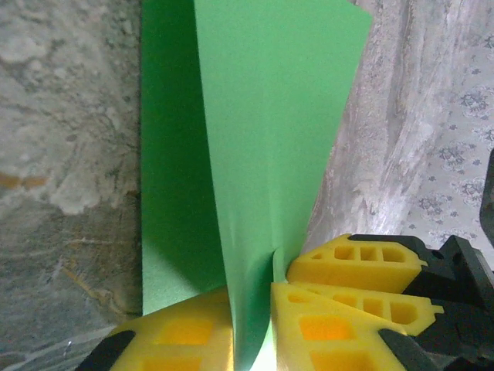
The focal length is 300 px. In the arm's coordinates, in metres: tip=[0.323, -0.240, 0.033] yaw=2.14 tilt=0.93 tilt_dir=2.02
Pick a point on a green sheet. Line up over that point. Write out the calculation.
Green sheet: pixel (279, 58)
Spot straight below the gripper: (221, 279)
Gap right in the picture ≈ 0.029 m
Gap up in the picture ≈ 0.064 m
Picture right, in the arm's axes = (cos(yaw), sin(yaw)) = (cos(2.14), sin(2.14)) = (-0.539, 0.842)
Picture up, in the arm's axes = (-sin(yaw), cos(yaw)) = (-0.842, -0.539)
Move = gap right × picture right + gap up × picture up = 0.029 × (-0.539, 0.842) + 0.064 × (-0.842, -0.539) = (-0.070, -0.010) m
Target = tip + move = (0.323, -0.240) + (-0.070, -0.010) = (0.253, -0.250) m
Length of the move = √((-0.070)² + (-0.010)²) = 0.071 m
Lined up already (within 0.02 m)? 0.071 ≥ 0.02, so no
